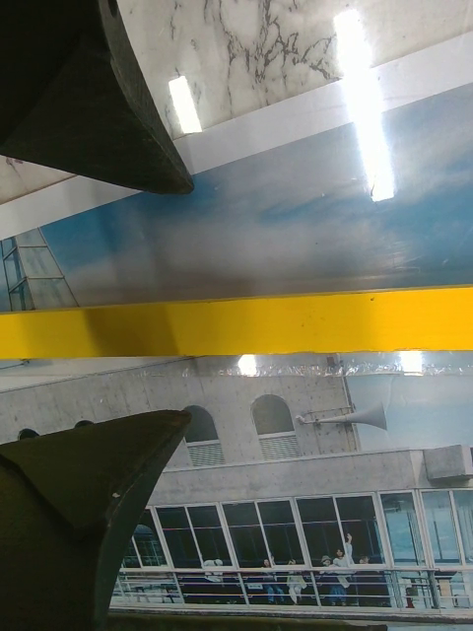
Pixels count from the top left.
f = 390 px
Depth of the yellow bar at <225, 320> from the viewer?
about 14.3 cm
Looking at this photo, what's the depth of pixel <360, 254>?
about 14.7 cm
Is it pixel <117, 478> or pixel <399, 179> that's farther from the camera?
pixel <399, 179>
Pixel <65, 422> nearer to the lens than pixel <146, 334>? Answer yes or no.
no
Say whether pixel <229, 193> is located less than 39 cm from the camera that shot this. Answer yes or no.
yes
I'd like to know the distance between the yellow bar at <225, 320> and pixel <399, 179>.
about 8.1 cm
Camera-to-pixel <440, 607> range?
about 17.0 cm
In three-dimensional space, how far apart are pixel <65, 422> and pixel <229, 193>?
about 14.0 cm
